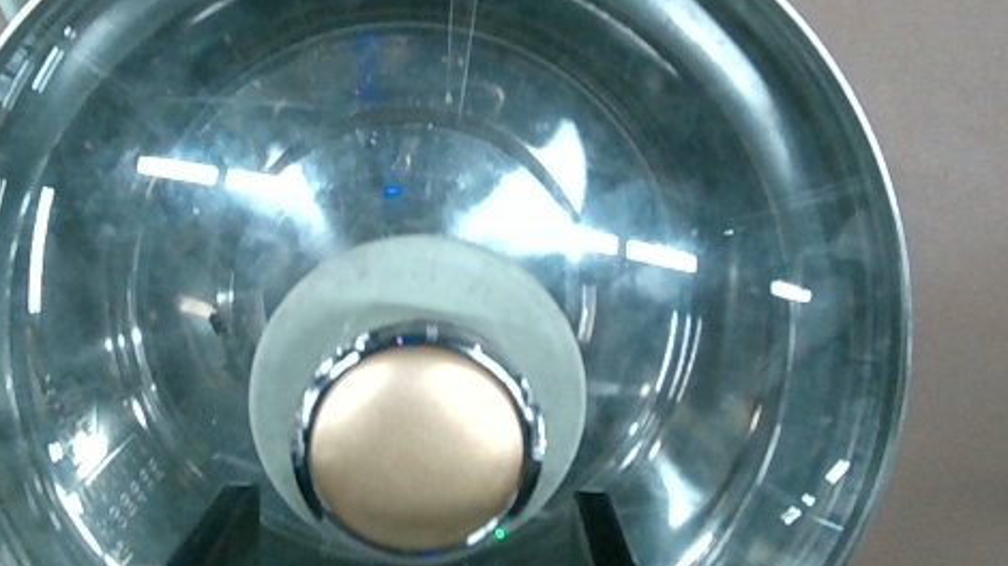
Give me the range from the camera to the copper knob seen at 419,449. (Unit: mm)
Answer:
144 mm
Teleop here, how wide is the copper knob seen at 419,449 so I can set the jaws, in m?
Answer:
0.038 m
